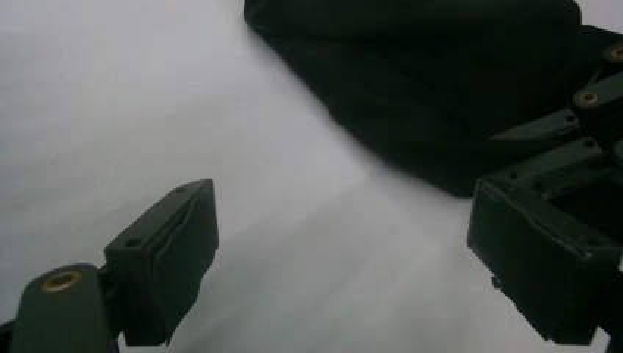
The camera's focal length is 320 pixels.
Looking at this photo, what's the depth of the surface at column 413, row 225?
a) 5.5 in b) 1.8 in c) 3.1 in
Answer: a) 5.5 in
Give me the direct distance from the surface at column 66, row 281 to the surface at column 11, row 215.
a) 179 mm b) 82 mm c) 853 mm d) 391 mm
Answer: b) 82 mm
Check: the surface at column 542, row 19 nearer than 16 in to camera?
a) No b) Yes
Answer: b) Yes
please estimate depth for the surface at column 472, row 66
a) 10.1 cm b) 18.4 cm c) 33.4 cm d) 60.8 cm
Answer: b) 18.4 cm
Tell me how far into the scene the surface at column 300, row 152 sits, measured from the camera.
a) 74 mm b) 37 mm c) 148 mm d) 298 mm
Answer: c) 148 mm
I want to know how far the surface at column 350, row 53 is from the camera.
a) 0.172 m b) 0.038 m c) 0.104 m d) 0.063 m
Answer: a) 0.172 m
